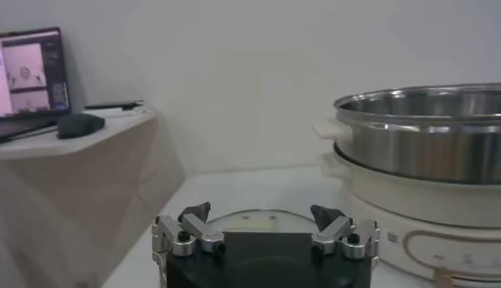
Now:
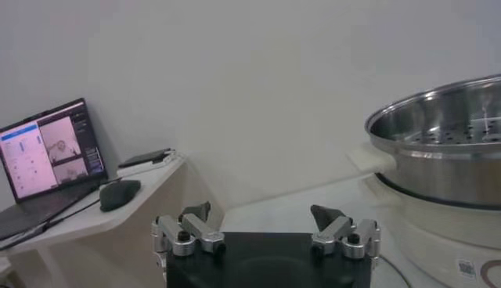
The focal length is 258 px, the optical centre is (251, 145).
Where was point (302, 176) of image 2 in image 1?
[268, 154]
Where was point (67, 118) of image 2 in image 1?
[37, 45]
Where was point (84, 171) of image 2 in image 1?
[46, 105]
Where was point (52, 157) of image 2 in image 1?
[12, 83]
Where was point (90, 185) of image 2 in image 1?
[50, 119]
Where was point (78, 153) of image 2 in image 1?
[43, 85]
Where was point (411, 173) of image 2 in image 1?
[364, 144]
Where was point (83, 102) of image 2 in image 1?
[58, 31]
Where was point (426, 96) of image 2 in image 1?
[393, 93]
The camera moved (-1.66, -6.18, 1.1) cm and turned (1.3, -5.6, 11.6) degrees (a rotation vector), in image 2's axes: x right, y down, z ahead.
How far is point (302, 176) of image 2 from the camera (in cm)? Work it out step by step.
Same point in image 1: (268, 154)
Lens distortion: small
Without the rotation = (268, 154) rotated by (-1.3, 5.6, -11.6) degrees = (296, 154)
Disparity in y = 154 - 176 = -22 px
Pixels from centre = 154 - 145 = 9 px
Depth = (focal length * move down - pixels from centre * move ahead) / disparity = (258 * (-6.18) - 9 * 1.1) / (-22) = (-1594.44 - 9.9) / (-22) = -1604.34 / (-22) = 72.9 cm
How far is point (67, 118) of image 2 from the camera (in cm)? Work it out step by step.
Same point in image 1: (37, 45)
Lens distortion: small
Without the rotation = (37, 45) rotated by (-1.3, 5.6, -11.6) degrees = (64, 98)
Disparity in y = 98 - 118 = -20 px
Pixels from centre = 98 - 145 = -47 px
Depth = (focal length * move down - pixels from centre * move ahead) / disparity = (258 * (-6.18) - (-47) * 1.1) / (-20) = (-1594.44 - (-51.7)) / (-20) = -1542.74 / (-20) = 77.1 cm
